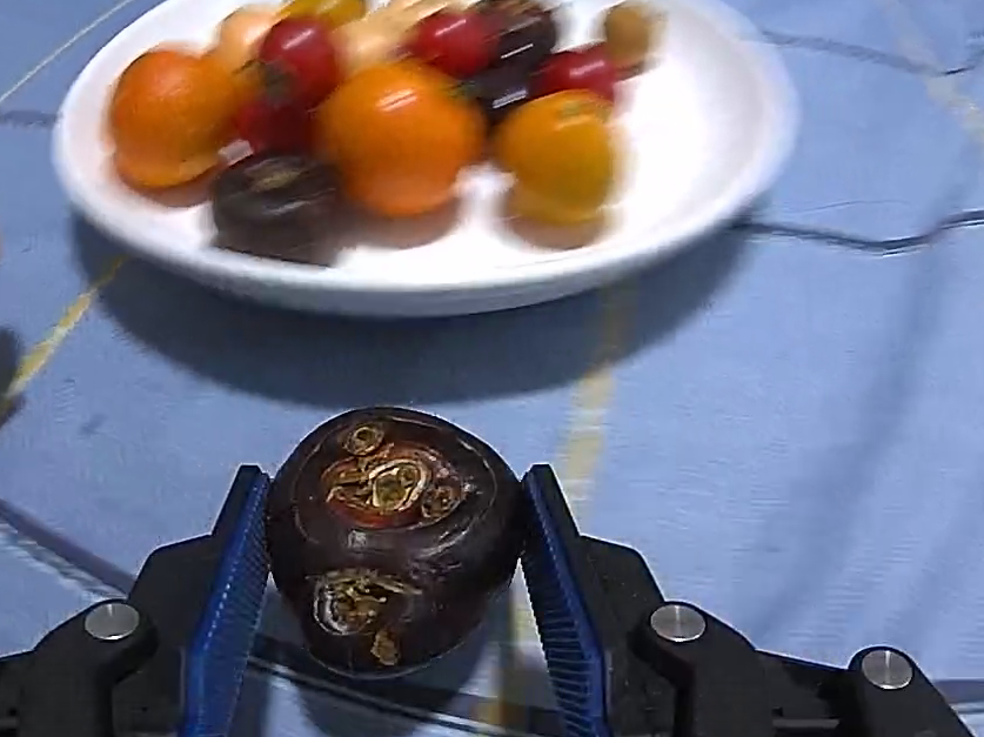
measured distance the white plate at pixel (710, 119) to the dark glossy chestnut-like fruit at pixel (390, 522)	198 mm
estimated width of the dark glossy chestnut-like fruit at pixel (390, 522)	43 mm
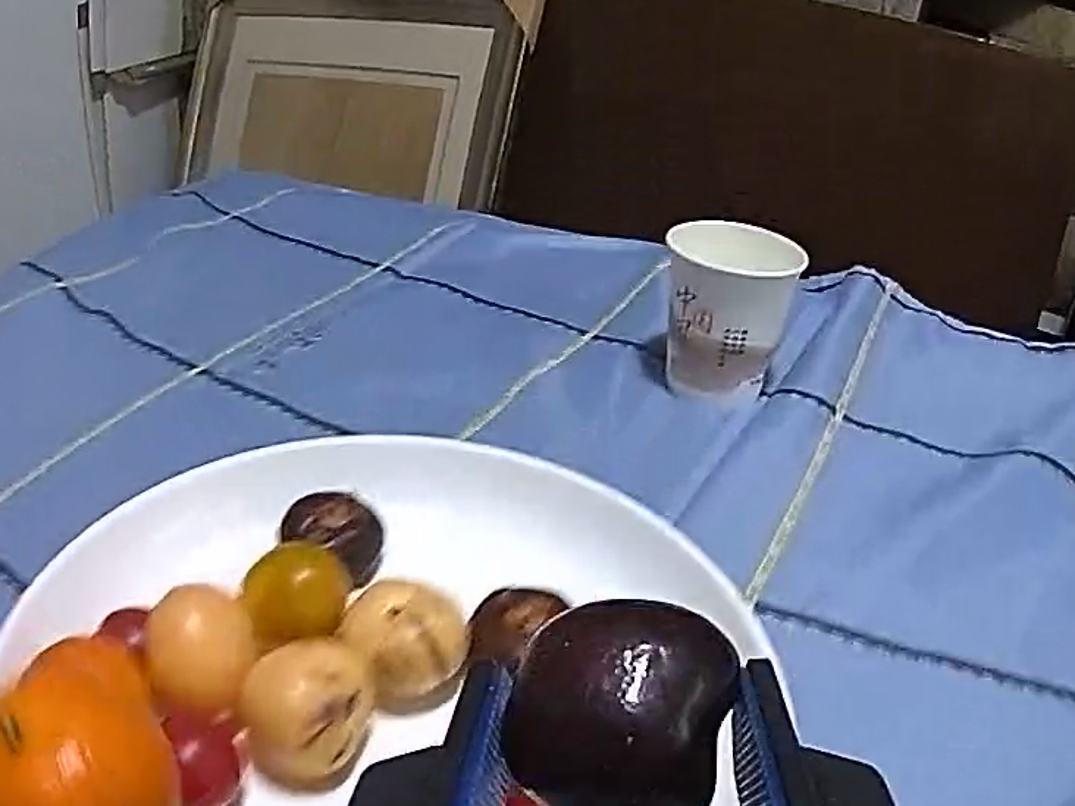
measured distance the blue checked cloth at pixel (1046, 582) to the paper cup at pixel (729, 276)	210 mm
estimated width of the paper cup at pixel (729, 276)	60 mm
